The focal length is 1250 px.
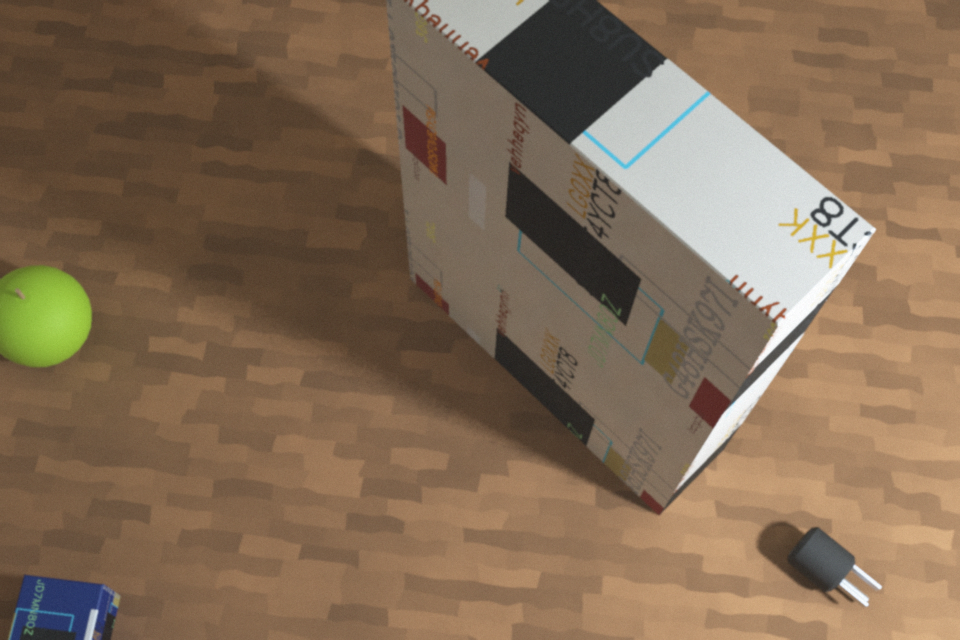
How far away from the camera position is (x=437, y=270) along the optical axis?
28.61 inches

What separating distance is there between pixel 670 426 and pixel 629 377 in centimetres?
3.2

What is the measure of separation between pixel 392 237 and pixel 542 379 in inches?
5.81

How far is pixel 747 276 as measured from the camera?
1.519 feet

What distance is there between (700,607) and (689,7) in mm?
411

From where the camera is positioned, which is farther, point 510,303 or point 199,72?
point 199,72

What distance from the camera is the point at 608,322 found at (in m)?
0.58

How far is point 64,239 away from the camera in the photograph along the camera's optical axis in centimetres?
79.0

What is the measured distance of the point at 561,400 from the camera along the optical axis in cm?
71.8

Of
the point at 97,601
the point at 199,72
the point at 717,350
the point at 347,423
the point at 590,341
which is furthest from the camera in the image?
the point at 199,72

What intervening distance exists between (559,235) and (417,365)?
0.23m

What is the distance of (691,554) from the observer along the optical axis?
0.72m

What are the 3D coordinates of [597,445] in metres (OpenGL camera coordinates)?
(0.068, -0.073, -0.724)

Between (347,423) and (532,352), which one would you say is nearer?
(532,352)

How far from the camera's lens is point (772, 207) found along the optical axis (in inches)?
18.66

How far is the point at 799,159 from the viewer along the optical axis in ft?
2.69

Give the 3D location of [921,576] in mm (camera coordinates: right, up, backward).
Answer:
(254, -147, -717)
